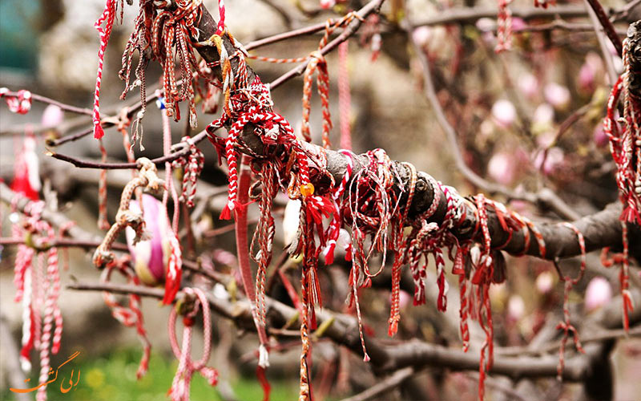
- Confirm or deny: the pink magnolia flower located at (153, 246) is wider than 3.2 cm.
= yes
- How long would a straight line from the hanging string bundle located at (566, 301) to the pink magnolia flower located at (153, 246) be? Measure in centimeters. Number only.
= 43
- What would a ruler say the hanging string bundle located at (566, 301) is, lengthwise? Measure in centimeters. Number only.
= 16
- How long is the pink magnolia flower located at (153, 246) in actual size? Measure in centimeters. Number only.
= 9
